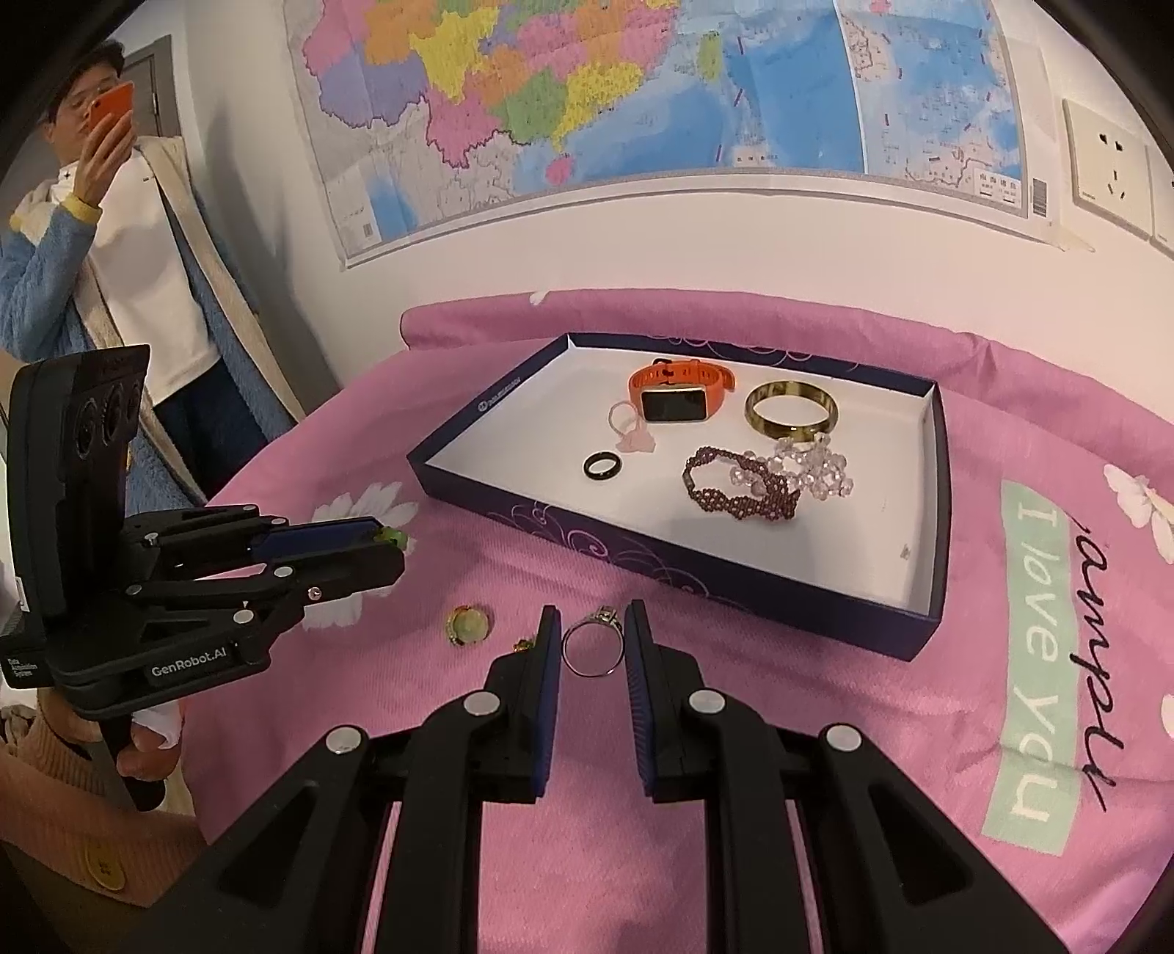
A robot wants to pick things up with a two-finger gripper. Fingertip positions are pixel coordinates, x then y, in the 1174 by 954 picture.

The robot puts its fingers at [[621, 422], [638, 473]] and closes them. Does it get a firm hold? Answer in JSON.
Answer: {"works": true}

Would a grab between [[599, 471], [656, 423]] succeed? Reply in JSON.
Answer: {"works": false, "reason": "blocked"}

